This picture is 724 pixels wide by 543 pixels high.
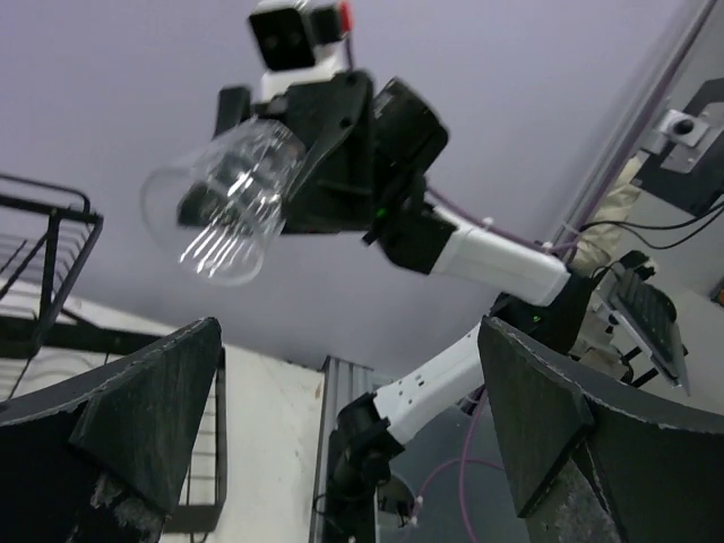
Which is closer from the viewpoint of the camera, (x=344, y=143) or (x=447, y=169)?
(x=344, y=143)

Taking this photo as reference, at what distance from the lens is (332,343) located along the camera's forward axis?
885 mm

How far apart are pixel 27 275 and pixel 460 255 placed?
779mm

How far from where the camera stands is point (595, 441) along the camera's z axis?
7.9cm

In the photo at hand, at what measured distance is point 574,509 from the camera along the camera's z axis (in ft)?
0.285

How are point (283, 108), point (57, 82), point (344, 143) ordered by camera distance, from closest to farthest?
1. point (344, 143)
2. point (283, 108)
3. point (57, 82)

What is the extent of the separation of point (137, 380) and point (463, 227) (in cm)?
35.4

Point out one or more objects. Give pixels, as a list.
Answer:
- held glass (221, 221)

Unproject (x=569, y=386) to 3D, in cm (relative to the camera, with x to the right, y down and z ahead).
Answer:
(4.0, 2.2, 8.7)

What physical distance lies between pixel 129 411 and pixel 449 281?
768 millimetres

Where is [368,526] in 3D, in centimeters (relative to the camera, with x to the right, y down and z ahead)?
(-0.1, 32.4, 56.3)

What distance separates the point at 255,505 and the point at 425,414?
0.249 metres

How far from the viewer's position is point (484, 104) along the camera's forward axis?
2.298 ft

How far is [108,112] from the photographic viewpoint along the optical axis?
2.296 feet

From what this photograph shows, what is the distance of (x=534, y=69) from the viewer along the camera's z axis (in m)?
0.680

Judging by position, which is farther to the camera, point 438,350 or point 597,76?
point 438,350

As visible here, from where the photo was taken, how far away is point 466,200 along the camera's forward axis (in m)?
0.767

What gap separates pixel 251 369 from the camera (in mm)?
784
